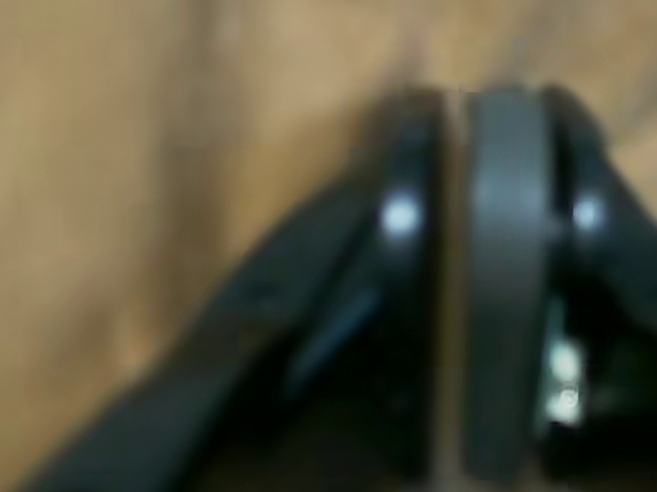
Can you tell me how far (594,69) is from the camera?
0.139 metres

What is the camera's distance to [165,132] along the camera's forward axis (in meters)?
0.117

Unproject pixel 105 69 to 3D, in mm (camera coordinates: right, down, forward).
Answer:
(-25, -21, 114)

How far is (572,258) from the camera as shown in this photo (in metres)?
0.092

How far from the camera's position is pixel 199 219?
4.70 inches

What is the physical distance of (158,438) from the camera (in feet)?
0.237

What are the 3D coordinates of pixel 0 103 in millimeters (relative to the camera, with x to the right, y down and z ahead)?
(-36, -16, 110)

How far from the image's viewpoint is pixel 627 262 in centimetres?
8.6

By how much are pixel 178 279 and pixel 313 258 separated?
0.098ft

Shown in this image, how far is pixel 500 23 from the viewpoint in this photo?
13.3 centimetres

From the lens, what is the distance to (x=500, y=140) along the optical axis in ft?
0.317

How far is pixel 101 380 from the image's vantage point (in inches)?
4.47

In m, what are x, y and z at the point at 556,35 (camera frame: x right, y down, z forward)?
(0.035, -0.032, 0.136)
